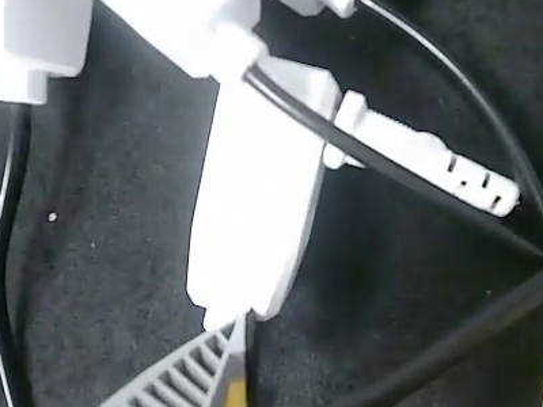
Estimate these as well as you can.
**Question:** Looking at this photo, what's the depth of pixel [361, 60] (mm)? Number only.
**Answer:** 134

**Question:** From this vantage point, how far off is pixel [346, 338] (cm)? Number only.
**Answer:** 13.9

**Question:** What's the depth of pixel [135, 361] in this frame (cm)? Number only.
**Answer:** 15.2

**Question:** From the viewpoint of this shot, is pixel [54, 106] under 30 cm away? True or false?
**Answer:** True.

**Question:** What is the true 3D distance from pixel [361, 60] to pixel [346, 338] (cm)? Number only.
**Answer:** 6.1

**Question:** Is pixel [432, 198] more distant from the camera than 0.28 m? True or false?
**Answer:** False.

